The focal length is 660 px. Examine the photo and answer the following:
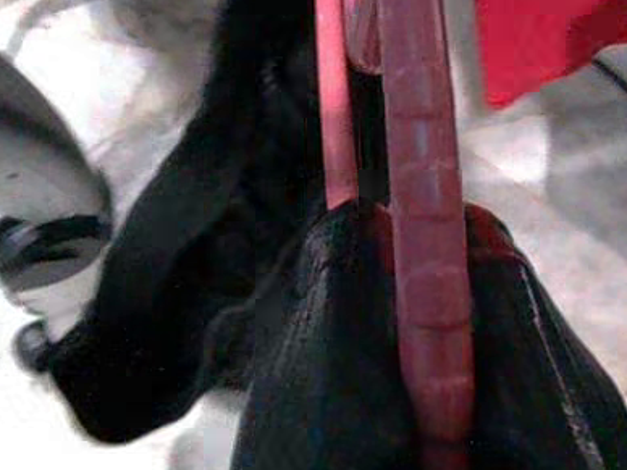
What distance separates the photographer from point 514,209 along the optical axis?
86.8 cm

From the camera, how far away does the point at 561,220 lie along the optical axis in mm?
864

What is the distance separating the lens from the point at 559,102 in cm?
94.7

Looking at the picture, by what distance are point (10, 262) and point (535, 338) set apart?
43.9cm

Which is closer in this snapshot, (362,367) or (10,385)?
(362,367)

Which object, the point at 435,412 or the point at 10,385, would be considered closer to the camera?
the point at 435,412

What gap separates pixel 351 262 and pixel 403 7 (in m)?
0.027

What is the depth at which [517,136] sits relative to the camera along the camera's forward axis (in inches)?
36.11

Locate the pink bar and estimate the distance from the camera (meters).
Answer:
(420, 178), 0.061 meters

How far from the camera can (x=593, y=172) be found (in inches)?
35.44

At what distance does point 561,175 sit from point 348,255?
897 millimetres

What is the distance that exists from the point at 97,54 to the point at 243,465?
3.219ft

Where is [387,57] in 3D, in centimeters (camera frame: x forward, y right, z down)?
(6.4, 0.7, -1.8)

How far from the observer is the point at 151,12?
0.988 m

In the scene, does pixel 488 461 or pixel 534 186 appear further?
pixel 534 186

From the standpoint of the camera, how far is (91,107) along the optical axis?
906 mm

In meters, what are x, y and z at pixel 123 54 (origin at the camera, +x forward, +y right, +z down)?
(0.948, -0.276, -0.265)

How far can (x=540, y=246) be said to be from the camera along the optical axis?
850 mm
